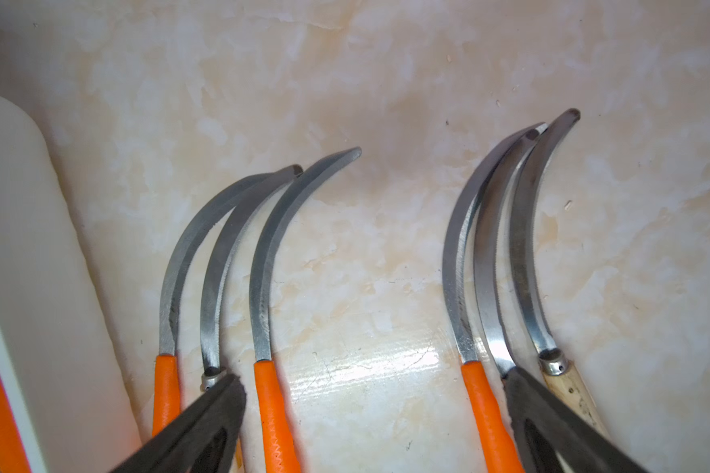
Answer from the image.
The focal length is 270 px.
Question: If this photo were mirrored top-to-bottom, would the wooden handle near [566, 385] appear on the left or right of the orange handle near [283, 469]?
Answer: right

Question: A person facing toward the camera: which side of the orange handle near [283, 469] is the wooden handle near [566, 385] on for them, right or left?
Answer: left

